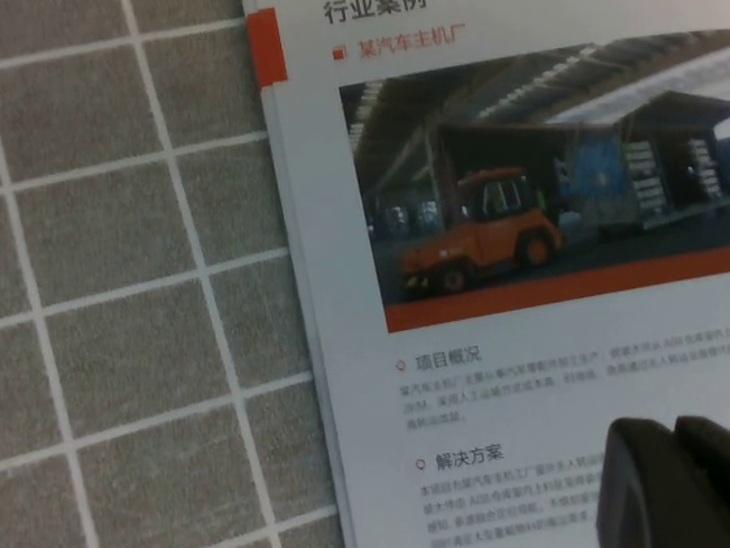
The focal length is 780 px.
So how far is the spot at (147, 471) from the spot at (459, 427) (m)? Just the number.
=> 0.099
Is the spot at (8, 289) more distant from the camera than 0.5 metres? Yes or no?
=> No.
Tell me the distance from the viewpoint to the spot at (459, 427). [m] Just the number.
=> 0.254
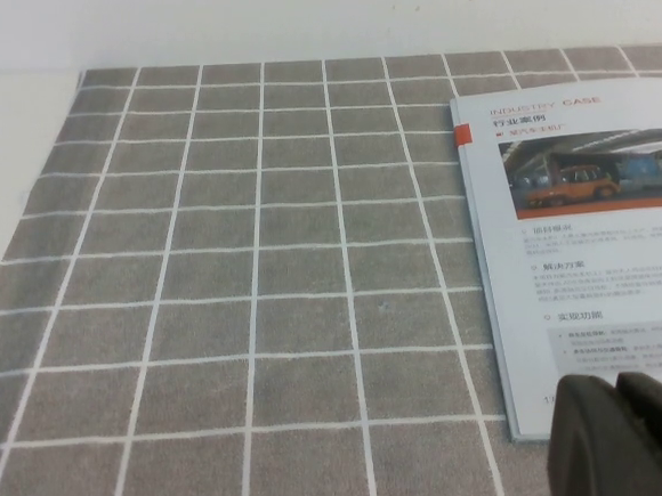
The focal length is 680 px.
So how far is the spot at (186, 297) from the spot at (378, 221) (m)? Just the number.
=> 0.121
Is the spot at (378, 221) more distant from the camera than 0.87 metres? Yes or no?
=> No.
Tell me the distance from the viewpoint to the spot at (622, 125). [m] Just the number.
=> 0.455
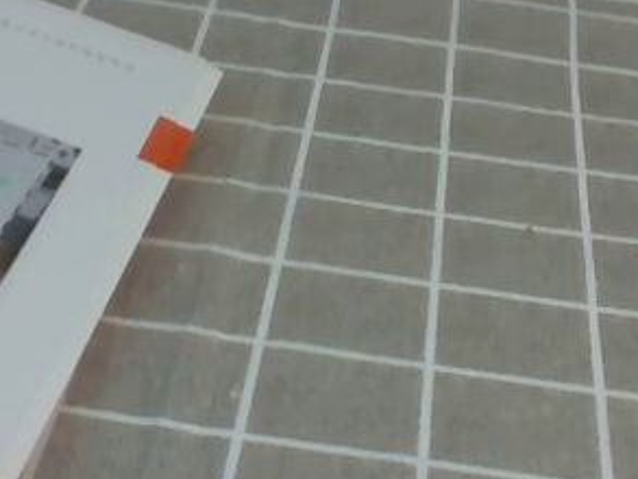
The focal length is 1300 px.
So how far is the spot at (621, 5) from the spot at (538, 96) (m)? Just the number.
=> 0.093
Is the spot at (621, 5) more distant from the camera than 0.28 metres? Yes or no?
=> Yes.
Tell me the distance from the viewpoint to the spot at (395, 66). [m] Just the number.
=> 0.507
